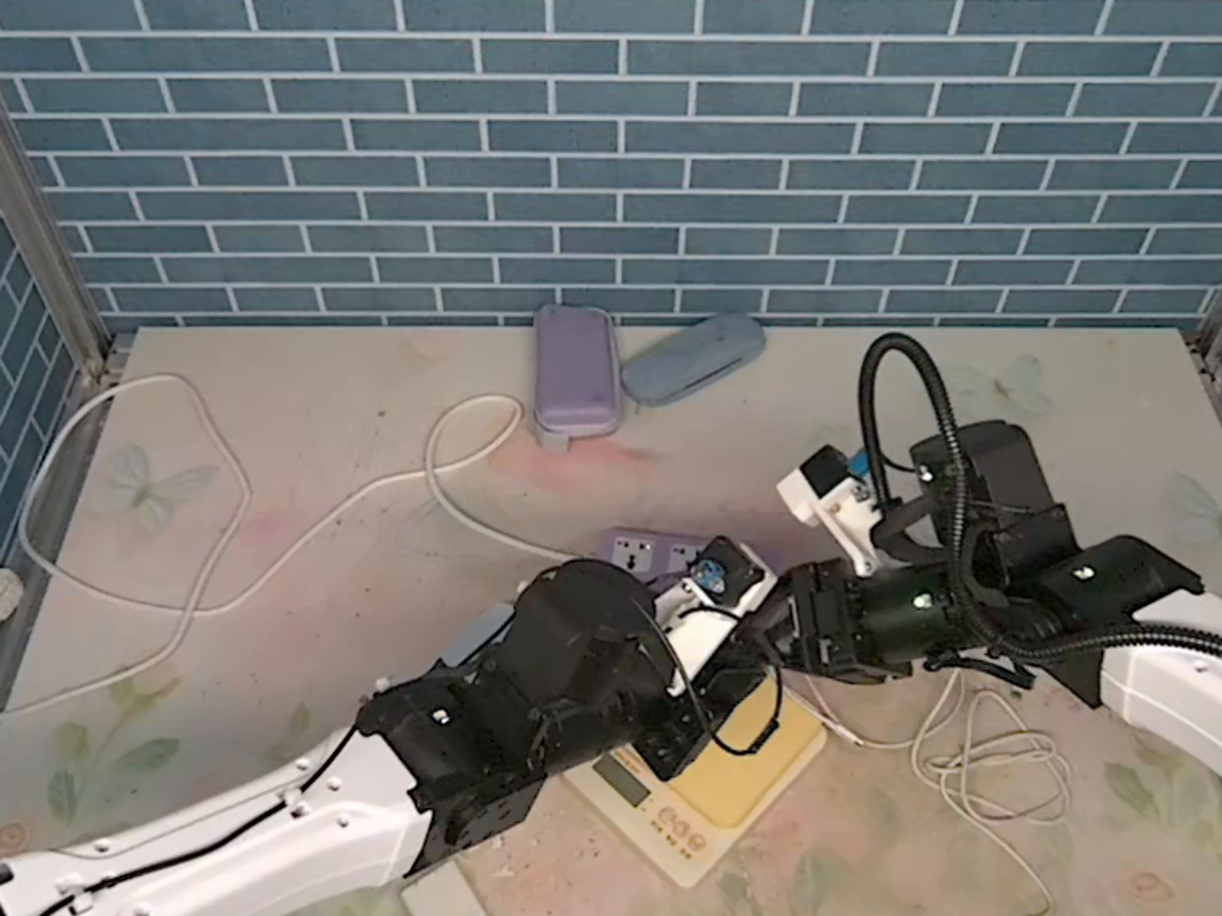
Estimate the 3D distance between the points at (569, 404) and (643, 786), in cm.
38.5
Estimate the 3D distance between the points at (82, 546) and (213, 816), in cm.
65.8
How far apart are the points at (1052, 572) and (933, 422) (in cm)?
57.4
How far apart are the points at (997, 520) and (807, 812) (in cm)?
36.5
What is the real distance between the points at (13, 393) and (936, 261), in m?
0.912
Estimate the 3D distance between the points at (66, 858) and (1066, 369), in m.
1.048
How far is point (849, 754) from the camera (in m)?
0.939
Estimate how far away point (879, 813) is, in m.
0.912
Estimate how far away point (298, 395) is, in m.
1.181
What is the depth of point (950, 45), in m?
1.010
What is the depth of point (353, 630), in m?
1.005
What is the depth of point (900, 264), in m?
1.200
